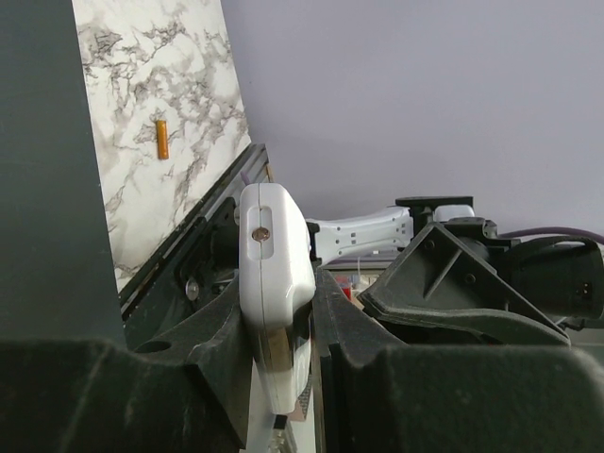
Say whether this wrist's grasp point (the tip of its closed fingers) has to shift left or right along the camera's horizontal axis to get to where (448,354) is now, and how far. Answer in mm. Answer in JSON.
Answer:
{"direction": "right", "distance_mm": 20}

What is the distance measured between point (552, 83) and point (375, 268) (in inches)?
17.79

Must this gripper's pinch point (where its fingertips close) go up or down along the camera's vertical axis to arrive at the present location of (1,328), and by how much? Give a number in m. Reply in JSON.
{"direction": "down", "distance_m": 0.035}

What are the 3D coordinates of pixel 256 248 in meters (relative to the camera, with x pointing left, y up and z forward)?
(0.014, -0.005, 0.105)

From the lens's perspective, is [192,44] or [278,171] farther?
[278,171]

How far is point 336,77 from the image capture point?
65.4 cm

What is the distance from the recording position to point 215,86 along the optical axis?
0.566m

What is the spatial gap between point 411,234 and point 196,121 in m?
0.360

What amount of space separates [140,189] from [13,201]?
180mm

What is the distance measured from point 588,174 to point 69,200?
2.633ft

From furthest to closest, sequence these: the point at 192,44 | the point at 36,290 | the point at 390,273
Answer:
the point at 192,44, the point at 36,290, the point at 390,273

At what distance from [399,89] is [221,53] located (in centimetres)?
30.8

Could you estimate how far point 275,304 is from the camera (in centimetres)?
9.7

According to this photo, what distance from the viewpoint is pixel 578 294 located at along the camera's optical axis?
25.7 cm

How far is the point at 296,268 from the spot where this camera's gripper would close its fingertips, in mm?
48

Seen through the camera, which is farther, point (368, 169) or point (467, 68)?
point (368, 169)

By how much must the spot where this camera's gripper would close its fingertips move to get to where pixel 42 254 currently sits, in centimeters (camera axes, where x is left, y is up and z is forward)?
(15.4, 0.4, 7.5)

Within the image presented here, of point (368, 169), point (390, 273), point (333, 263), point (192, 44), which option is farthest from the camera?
point (333, 263)

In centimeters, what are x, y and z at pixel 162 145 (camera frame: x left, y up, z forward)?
(16.1, 9.7, 41.8)

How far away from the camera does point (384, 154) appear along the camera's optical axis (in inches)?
28.16

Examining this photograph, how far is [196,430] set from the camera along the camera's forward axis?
6.4cm

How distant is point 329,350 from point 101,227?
25.4 centimetres

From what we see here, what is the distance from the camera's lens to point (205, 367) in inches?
2.49

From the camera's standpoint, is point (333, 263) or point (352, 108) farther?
point (333, 263)

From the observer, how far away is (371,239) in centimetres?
54.2

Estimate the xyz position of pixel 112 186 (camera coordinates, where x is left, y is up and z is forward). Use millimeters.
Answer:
(181, 42, 346)

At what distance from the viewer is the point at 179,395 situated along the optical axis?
0.051 metres
